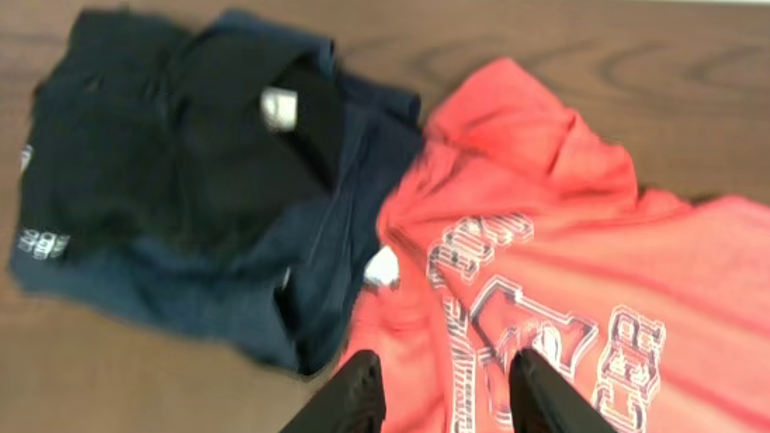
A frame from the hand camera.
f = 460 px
Would a gripper nudging the black garment at column 160, row 162 straight to the image's closest side edge push it left or right? left
Which border of the image, left or right, is nearer to the orange-red garment at column 704, row 309? right
Which way should the black garment at column 160, row 162 slide to reach the nearer side edge of the photo, right or left? left
